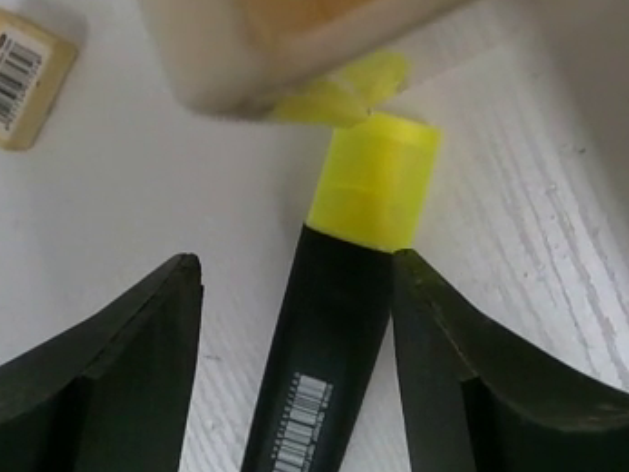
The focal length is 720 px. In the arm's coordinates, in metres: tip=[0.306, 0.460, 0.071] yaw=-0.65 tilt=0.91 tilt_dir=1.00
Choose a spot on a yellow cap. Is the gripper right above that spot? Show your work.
Yellow cap: at (374, 182)
Going straight down, the gripper lands at: (310, 256)
Offset right in the image: about 0.016 m
Offset up in the image: about 0.017 m
Image right, in the arm's axes = (cos(yaw), sin(yaw)) = (cos(-0.65), sin(-0.65)) = (0.796, -0.605)
Image up, in the arm's axes = (-sin(yaw), cos(yaw)) = (0.605, 0.796)
Move = offset right * image right + offset up * image up = 0.016 * (0.796, -0.605) + 0.017 * (0.605, 0.796) = (0.023, 0.004) m
New position = tip + move = (0.306, 0.460) + (0.023, 0.004) = (0.329, 0.464) m
Length of the move = sqrt(0.023^2 + 0.004^2) = 0.023 m
Lined up (within 0.02 m)? 0.023 >= 0.02, so no
